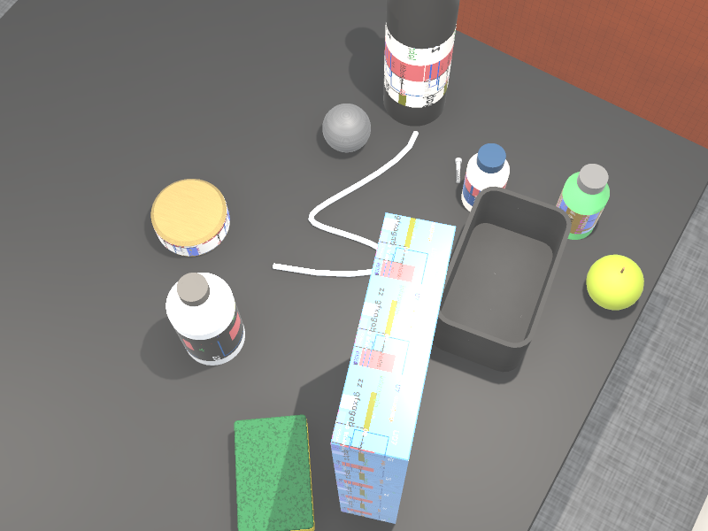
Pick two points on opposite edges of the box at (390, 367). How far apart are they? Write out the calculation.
Physical size ≈ 5.5 cm
Edges: (350, 359), (425, 375)
Size in pixels = √((425 - 350)² + (375 - 359)²) = 77 px
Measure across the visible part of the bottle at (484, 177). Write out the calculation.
Physical size ≈ 4.5 cm
Edges: (465, 173), (506, 182)
Size in pixels = √((506 - 465)² + (182 - 173)²) = 42 px
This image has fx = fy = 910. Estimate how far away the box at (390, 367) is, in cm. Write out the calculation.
Distance from the camera = focal length · physical size / size in pixels = 910 · 5.5 / 77 = 65.0 cm
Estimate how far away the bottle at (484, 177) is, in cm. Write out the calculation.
Distance from the camera = focal length · physical size / size in pixels = 910 · 4.5 / 42 = 97.5 cm
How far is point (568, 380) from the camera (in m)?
0.967
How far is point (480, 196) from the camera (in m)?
0.967
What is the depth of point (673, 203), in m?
1.051
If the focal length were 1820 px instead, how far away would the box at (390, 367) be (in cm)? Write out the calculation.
Distance from the camera = focal length · physical size / size in pixels = 1820 · 5.5 / 77 = 130.0 cm
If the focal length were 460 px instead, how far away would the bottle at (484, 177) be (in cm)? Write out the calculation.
Distance from the camera = focal length · physical size / size in pixels = 460 · 4.5 / 42 = 49.3 cm
